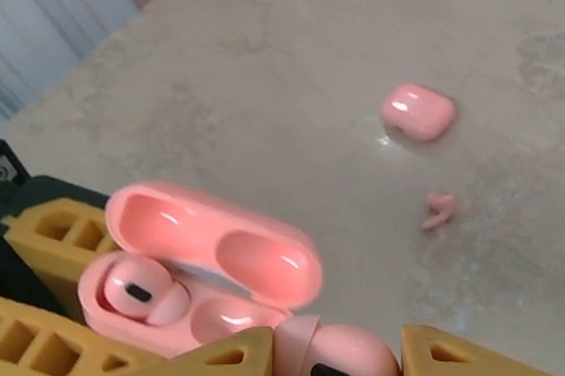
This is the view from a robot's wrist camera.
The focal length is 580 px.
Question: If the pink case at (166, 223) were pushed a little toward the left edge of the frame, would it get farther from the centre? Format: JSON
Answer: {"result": "yes"}

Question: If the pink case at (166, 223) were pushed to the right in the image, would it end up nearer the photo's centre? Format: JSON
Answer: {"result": "yes"}

